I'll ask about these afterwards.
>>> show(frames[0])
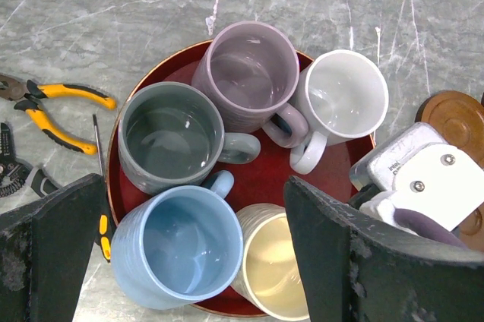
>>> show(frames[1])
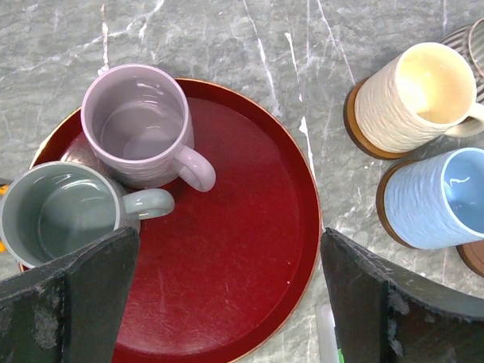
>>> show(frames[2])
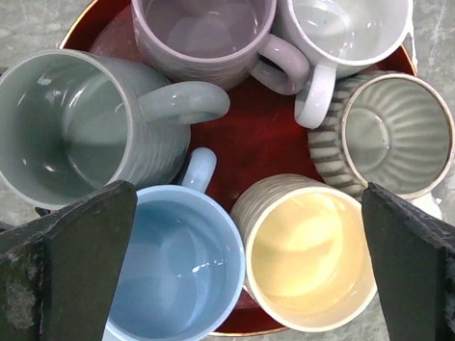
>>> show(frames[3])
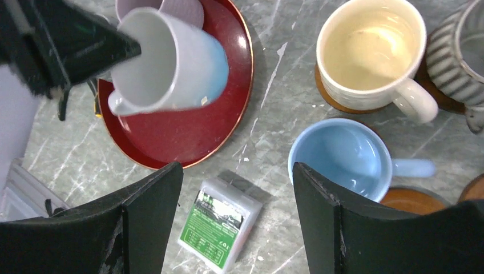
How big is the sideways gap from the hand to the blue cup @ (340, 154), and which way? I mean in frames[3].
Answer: 0.121 metres to the right
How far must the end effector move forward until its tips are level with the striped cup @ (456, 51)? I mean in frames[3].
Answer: 0.105 metres
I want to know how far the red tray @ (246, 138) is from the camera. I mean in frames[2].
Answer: 0.342 metres
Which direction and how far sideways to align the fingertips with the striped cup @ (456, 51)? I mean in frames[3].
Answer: 0.182 metres to the right
